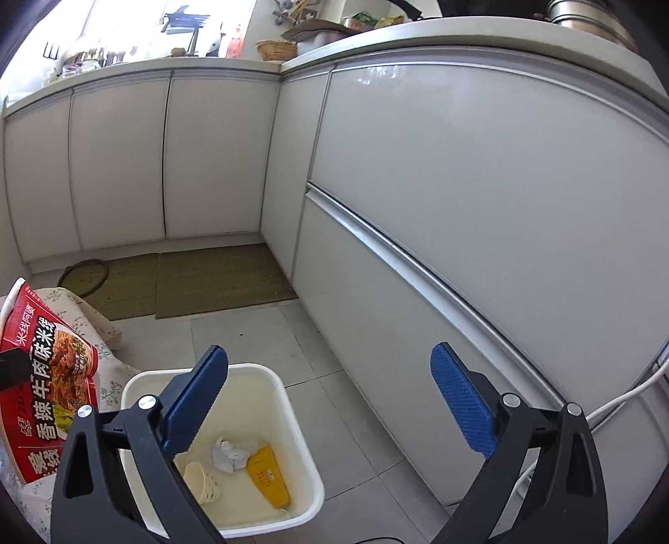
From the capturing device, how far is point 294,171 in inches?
27.08

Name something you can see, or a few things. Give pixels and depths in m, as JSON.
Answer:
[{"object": "crumpled paper", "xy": [228, 454], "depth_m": 0.369}, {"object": "yellow wrapper", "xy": [268, 473], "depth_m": 0.364}, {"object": "paper cup", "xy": [203, 481], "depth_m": 0.300}, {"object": "bin", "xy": [284, 404], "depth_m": 0.286}]

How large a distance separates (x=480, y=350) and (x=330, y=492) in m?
0.404

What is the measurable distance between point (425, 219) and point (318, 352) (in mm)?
498

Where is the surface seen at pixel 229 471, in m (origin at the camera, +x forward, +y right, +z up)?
(0.356, -0.188, -0.367)

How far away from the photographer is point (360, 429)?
1.705 feet

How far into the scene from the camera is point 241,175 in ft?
2.877

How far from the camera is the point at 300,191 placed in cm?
66.3

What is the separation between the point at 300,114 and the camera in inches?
24.44

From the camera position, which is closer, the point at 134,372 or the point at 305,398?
the point at 134,372

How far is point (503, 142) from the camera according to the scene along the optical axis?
207 millimetres

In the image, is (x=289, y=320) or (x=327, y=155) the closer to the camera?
(x=327, y=155)

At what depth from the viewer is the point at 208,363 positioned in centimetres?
9.0

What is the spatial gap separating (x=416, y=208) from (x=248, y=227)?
2.717 feet

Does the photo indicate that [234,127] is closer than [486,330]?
No

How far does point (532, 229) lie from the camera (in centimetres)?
20.1

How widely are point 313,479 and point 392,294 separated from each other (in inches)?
11.46

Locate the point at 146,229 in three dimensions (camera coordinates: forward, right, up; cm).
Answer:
(80.2, -70.2, 18.1)
